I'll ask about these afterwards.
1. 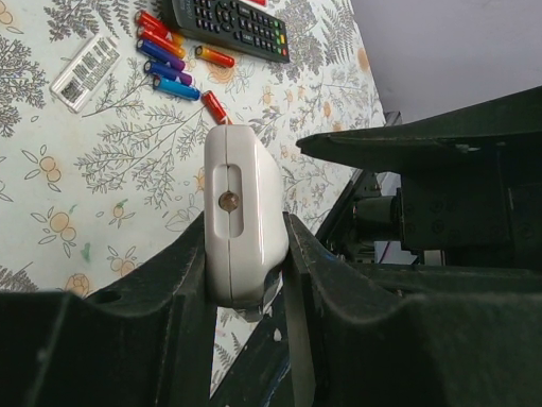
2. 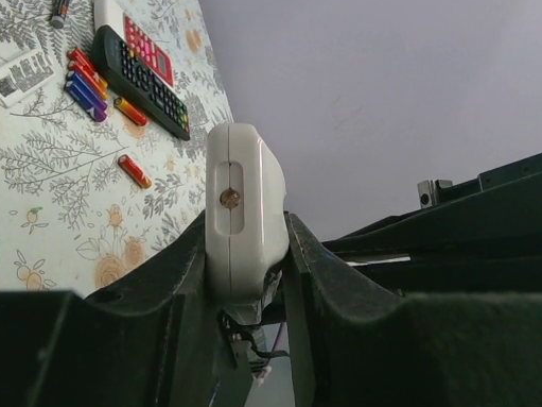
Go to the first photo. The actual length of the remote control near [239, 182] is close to 47 mm.
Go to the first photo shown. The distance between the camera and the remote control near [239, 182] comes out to 106 mm.
